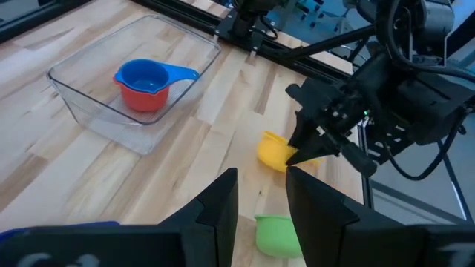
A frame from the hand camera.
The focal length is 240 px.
Find the left/right offset of the red cup relative to the tips of the gripper. (in m)
left 0.179 meters
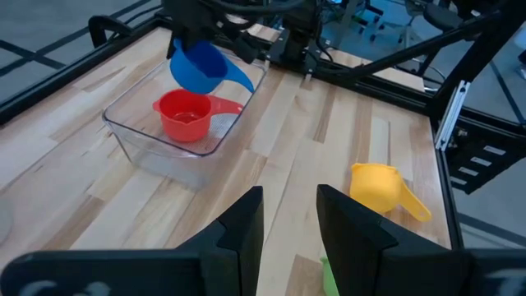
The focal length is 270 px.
Find the left/right offset of the blue cup near column 200, row 67 relative to the tips of the gripper. (in m)
left 0.098 meters
